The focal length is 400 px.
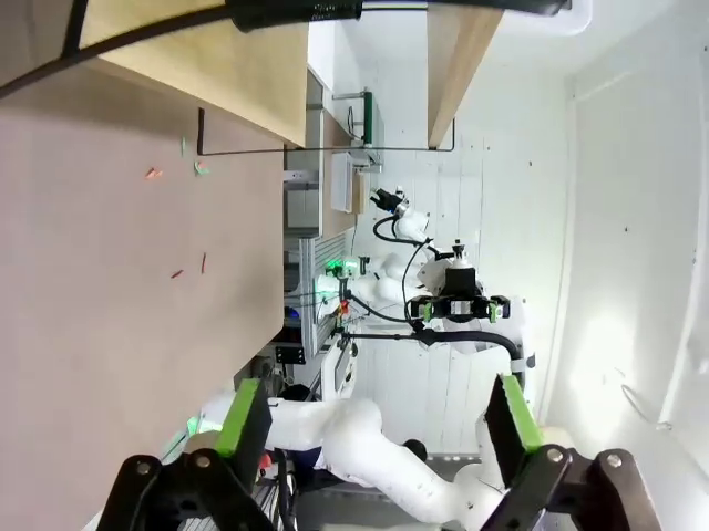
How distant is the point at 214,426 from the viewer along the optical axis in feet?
2.603

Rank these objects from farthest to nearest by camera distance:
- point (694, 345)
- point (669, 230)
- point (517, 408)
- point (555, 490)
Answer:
point (669, 230)
point (694, 345)
point (517, 408)
point (555, 490)

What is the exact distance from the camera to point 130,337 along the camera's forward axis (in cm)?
40.8

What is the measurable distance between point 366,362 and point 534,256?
6.476 feet

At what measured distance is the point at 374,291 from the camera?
79.78 inches

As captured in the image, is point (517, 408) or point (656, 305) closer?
point (517, 408)

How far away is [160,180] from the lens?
456mm

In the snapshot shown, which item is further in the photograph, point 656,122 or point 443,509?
point 656,122

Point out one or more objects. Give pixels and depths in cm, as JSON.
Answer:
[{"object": "shelf boards", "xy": [198, 66], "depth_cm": 23.7}]

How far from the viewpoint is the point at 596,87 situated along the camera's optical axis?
2536mm

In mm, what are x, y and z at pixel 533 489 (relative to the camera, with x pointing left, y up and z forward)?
(-41, -50, 76)

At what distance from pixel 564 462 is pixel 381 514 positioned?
3576 mm

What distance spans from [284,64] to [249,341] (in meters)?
0.534

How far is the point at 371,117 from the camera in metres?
1.868

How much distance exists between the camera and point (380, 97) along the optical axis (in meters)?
3.451

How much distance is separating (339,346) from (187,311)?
6.463ft

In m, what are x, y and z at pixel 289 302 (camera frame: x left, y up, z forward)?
(0.323, -0.155, 1.971)

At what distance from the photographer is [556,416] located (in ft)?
11.401
